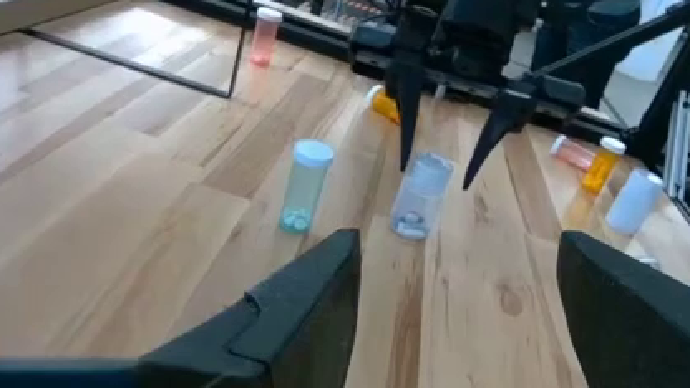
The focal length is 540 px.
Point (418, 295) closer than 70 centimetres to the lens? Reply YES or NO. Answer: YES
How far does point (626, 164) lie from the point of view of this shot? Use centimeters. Spell it out. Answer: sixty-nine centimetres
How far off is point (12, 267) from whoever took this picture? Use centimeters. Spell it out. Answer: thirty centimetres
What is the depth value of point (380, 327)? Use centimeters. Spell it out. Answer: thirty-three centimetres
What's the camera depth reading for point (136, 12)? Use centimeters. Spell it out. Answer: sixty-seven centimetres
Give an estimate of the distance between point (455, 111) and point (380, 327). Use centimeters. Spell it out. Answer: forty-two centimetres
